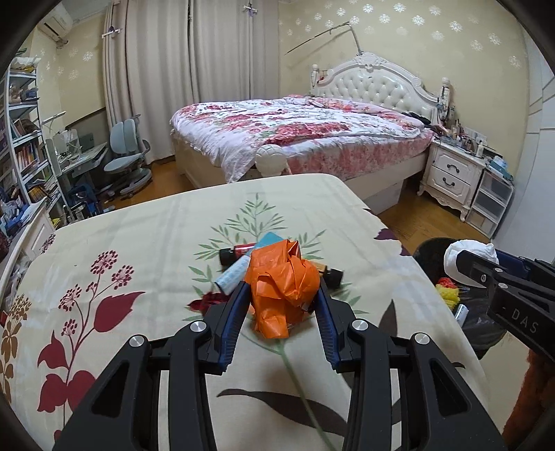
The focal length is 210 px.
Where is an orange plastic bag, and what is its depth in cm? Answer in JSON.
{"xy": [284, 282], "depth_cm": 9.7}
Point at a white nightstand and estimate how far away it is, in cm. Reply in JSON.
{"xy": [451, 176], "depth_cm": 128.7}
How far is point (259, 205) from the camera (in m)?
0.347
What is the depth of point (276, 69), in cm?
257.6
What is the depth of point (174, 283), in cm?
22.2
